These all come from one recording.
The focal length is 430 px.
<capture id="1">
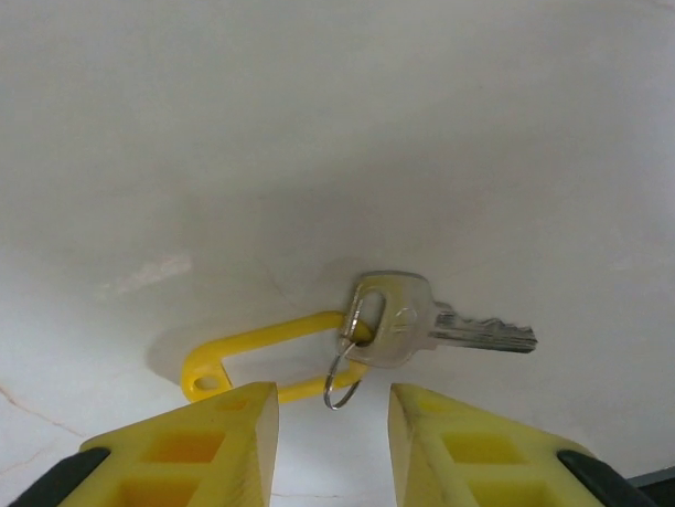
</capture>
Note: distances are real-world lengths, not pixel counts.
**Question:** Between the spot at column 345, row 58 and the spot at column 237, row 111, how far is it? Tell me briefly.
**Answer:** My estimate is 0.9 in.

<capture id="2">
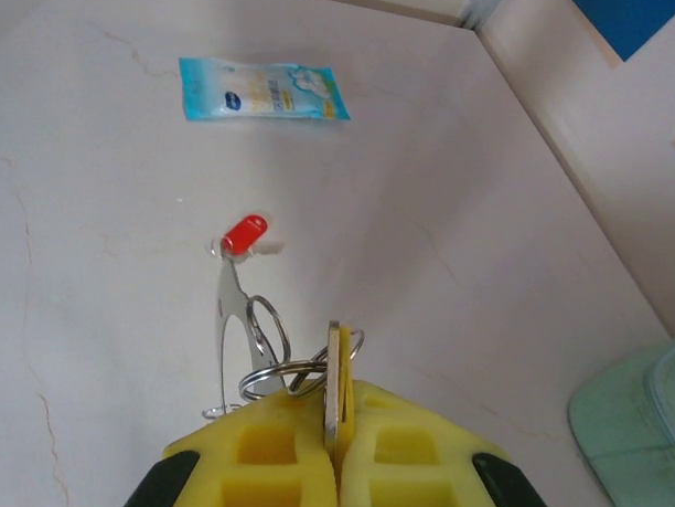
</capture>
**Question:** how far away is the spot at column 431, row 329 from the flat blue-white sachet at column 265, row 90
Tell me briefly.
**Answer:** Roughly 11.7 in in a straight line.

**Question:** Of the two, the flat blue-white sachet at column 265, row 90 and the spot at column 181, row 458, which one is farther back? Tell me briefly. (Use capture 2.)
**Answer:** The flat blue-white sachet at column 265, row 90, I'd say.

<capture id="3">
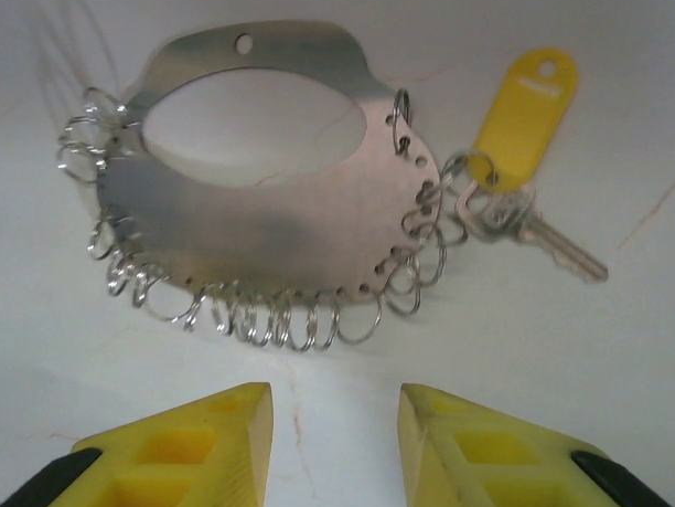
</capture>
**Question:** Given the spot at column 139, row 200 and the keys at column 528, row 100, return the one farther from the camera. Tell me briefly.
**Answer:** I think the spot at column 139, row 200.

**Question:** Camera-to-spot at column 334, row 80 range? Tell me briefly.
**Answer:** Roughly 6.7 in from the viewpoint.

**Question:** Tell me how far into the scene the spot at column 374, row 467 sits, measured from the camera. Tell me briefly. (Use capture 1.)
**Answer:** About 5.3 in.

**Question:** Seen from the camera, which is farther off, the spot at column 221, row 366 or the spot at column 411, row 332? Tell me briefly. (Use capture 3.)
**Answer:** The spot at column 221, row 366 is the farther one.

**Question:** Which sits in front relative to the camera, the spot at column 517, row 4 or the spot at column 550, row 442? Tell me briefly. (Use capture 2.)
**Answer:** The nearer one is the spot at column 550, row 442.

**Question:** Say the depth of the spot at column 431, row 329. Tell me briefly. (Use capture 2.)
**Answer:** The depth is 15.7 in.

